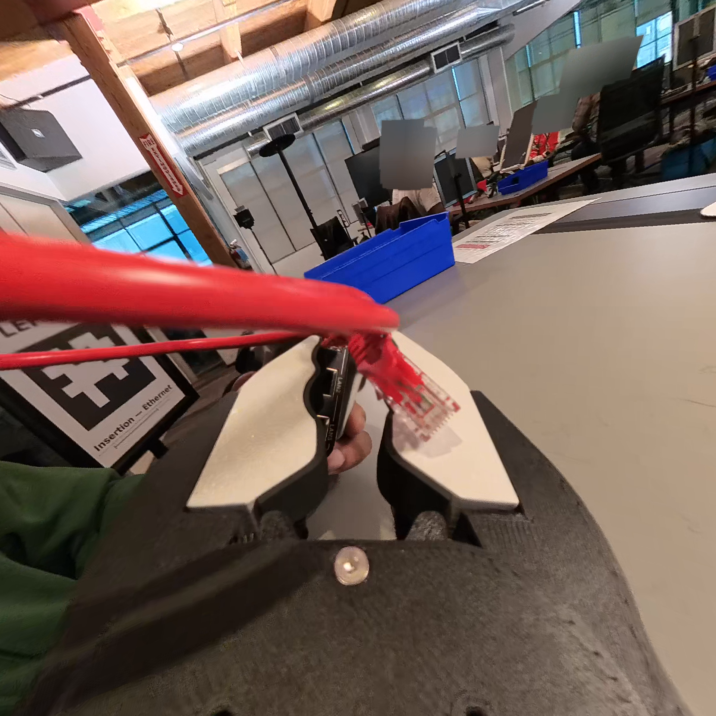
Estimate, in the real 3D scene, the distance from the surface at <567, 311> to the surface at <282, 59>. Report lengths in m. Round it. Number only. 5.13
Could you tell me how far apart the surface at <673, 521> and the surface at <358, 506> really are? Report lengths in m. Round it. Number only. 0.17
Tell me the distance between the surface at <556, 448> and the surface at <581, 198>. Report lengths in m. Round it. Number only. 0.68
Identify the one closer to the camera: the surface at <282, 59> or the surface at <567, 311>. surface at <567, 311>
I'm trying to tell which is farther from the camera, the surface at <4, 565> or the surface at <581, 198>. surface at <581, 198>
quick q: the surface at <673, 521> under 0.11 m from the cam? Nope
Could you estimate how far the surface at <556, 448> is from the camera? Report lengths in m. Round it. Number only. 0.19
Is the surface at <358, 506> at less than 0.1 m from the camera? Nope
